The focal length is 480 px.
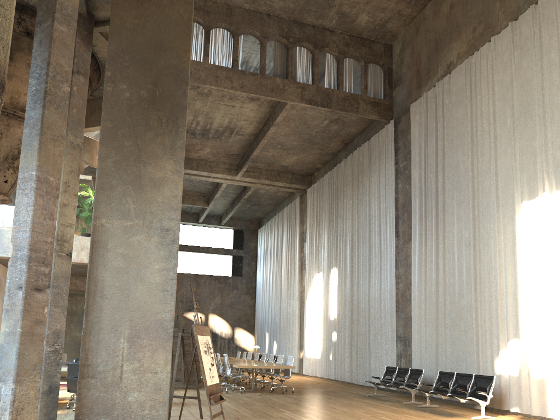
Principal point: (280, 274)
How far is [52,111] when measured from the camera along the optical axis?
542 centimetres

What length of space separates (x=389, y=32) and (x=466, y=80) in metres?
4.75

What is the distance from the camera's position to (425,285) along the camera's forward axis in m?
13.2

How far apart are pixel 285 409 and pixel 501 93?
8.58 m

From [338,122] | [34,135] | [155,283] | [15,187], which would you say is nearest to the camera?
[34,135]

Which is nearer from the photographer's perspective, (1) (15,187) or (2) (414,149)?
(1) (15,187)

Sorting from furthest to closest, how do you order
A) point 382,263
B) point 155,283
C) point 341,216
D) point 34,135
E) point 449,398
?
1. point 341,216
2. point 382,263
3. point 449,398
4. point 155,283
5. point 34,135

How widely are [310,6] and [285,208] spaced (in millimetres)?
12099

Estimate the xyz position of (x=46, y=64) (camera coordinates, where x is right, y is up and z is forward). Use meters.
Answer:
(-2.62, 2.36, 5.41)

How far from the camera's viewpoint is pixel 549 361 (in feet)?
30.4

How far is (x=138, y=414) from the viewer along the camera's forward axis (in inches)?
233

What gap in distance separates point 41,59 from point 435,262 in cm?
1029

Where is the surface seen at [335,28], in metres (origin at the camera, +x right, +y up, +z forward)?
(1.81, 8.02, 15.64)

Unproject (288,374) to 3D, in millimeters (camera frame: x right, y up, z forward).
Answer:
(239, -2817, 13552)

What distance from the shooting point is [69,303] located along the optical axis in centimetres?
2733

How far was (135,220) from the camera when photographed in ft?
20.4

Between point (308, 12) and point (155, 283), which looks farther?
point (308, 12)

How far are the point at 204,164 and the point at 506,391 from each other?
51.3 feet

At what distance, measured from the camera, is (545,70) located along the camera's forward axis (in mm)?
9884

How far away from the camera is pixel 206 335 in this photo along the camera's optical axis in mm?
6725

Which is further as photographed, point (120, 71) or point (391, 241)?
point (391, 241)

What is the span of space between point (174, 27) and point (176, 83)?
2.77 feet

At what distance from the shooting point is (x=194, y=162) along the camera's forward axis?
69.6 feet
